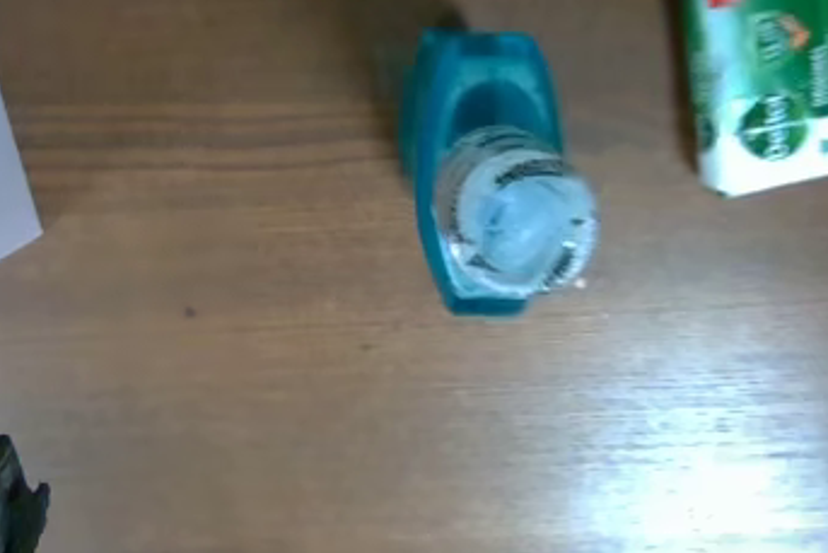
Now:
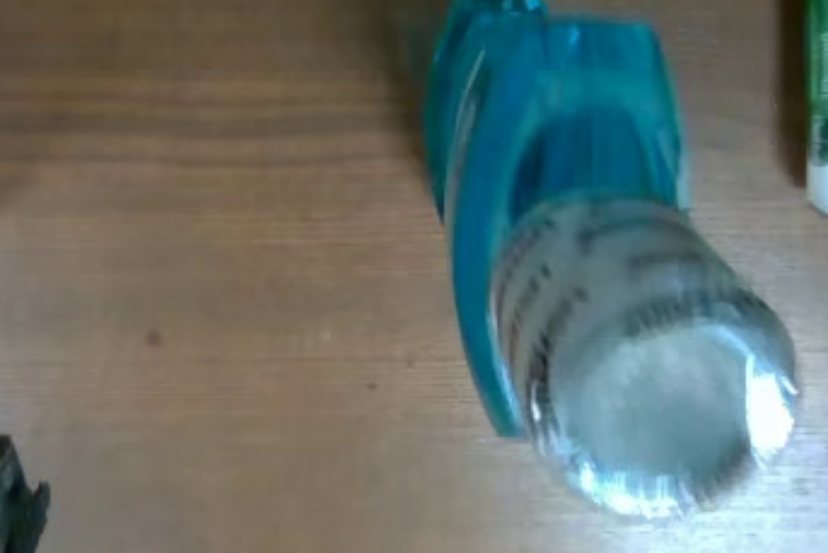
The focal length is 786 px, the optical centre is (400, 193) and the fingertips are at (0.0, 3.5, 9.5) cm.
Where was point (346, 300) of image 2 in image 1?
[344, 276]
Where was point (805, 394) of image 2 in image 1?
[718, 344]
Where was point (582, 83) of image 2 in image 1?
[487, 64]
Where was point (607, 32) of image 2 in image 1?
[505, 35]
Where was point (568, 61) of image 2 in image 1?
[476, 51]
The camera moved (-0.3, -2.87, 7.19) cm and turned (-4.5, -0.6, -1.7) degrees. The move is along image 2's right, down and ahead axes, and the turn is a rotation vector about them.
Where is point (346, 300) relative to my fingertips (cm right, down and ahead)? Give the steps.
Match in image 1: (344, 276)
Lens distortion: small
Without the rotation = (344, 276) rotated by (4.5, 0.6, 1.7) degrees = (351, 212)
Shift in y = 212 - 300 = -88 px
Pixels from centre = 212 - 193 = 19 px
Depth = (focal length * move down - pixels from centre * move ahead) / shift = (786 * (-2.87) - 19 * 7.19) / (-88) = (-2255.82 - 136.61) / (-88) = -2392.43 / (-88) = 27.2 cm
Right of the camera = (x - centre x) * depth / focal length = (346 - 400) * 27.2 / 786 = -1.9 cm
Down from the camera = (y - centre y) * depth / focal length = (300 - 193) * 27.2 / 786 = 3.7 cm
Offset = (right, down, depth) - fingertips = (-1.9, 3.7, 27.2) - (0.0, 3.5, 9.5) = (-1.9, 0.2, 17.7) cm
Would closing now pinch that exact spot? no
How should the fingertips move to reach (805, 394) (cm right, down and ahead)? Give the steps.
Match in image 1: (718, 344)
Lens distortion: small
Without the rotation = (718, 344) rotated by (4.5, 0.6, 1.7) degrees = (720, 291)
Shift in y = 291 - 394 = -103 px
Pixels from centre = 291 - 193 = 98 px
Depth = (focal length * move down - pixels from centre * move ahead) / shift = (786 * (-2.87) - 98 * 7.19) / (-103) = (-2255.82 - 704.62) / (-103) = -2960.44 / (-103) = 28.7 cm
Right of the camera = (x - centre x) * depth / focal length = (805 - 400) * 28.7 / 786 = 14.8 cm
Down from the camera = (y - centre y) * depth / focal length = (394 - 193) * 28.7 / 786 = 7.3 cm
Offset = (right, down, depth) - fingertips = (14.8, 7.3, 28.7) - (0.0, 3.5, 9.5) = (14.8, 3.8, 19.2) cm
Would closing now pinch that exact spot? no
